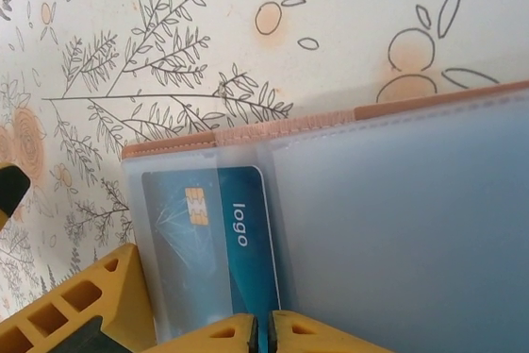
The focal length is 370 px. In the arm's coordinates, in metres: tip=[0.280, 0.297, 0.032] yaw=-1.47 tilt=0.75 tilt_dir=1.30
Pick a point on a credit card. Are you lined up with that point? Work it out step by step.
Credit card: at (211, 239)
Going straight down, the gripper lands at: (304, 304)
Gap right in the image: about -0.022 m
Gap up in the image: about 0.018 m
Image right, in the arm's axes = (cos(yaw), sin(yaw)) = (cos(-1.47), sin(-1.47)) = (0.101, -0.995)
Image up, in the arm's axes = (-sin(yaw), cos(yaw)) = (0.995, 0.101)
Move = gap right * image right + gap up * image up = -0.022 * (0.101, -0.995) + 0.018 * (0.995, 0.101) = (0.016, 0.024) m
New position = tip + move = (0.280, 0.297) + (0.016, 0.024) = (0.296, 0.321) m
Distance to move = sqrt(0.016^2 + 0.024^2) = 0.029 m
Lined up (within 0.02 m)? 0.029 >= 0.02, so no
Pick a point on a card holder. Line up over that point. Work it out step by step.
Card holder: at (412, 253)
Going straight down, the gripper lands at: (304, 304)
Gap right in the image: about 0.032 m
Gap up in the image: about 0.026 m
Image right, in the arm's axes = (cos(yaw), sin(yaw)) = (cos(-1.47), sin(-1.47)) = (0.101, -0.995)
Image up, in the arm's axes = (-sin(yaw), cos(yaw)) = (0.995, 0.101)
Move = gap right * image right + gap up * image up = 0.032 * (0.101, -0.995) + 0.026 * (0.995, 0.101) = (0.029, -0.029) m
New position = tip + move = (0.280, 0.297) + (0.029, -0.029) = (0.309, 0.268) m
Distance to move = sqrt(0.029^2 + (-0.029)^2) = 0.041 m
Already lined up (within 0.02 m)? 0.041 >= 0.02, so no
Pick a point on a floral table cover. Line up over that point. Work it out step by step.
Floral table cover: at (194, 45)
Going straight down, the gripper lands at: (304, 304)
Gap right in the image: about -0.042 m
Gap up in the image: about 0.076 m
Image right, in the arm's axes = (cos(yaw), sin(yaw)) = (cos(-1.47), sin(-1.47)) = (0.101, -0.995)
Image up, in the arm's axes = (-sin(yaw), cos(yaw)) = (0.995, 0.101)
Move = gap right * image right + gap up * image up = -0.042 * (0.101, -0.995) + 0.076 * (0.995, 0.101) = (0.071, 0.049) m
New position = tip + move = (0.280, 0.297) + (0.071, 0.049) = (0.351, 0.346) m
Distance to move = sqrt(0.071^2 + 0.049^2) = 0.086 m
Already lined up (within 0.02 m)? 0.086 >= 0.02, so no
